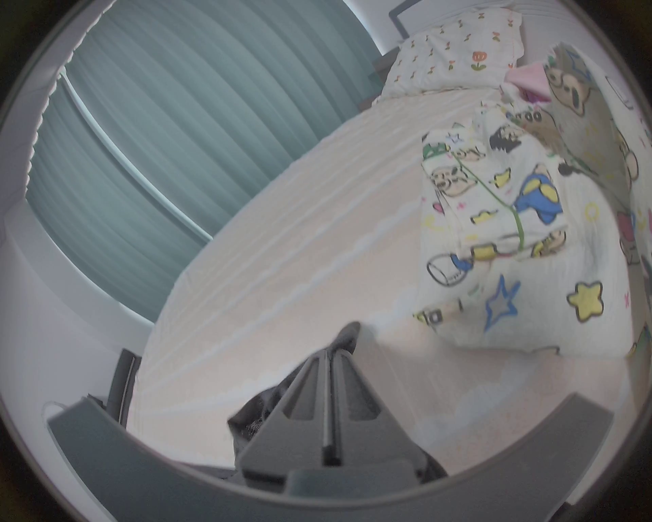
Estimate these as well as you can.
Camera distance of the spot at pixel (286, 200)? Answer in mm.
433
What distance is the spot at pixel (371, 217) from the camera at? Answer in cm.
19.1
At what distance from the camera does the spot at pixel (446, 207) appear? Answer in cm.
12.1
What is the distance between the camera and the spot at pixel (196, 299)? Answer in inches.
16.8
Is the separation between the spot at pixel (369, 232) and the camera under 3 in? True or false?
False
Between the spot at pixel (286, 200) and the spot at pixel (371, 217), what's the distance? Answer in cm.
30.5
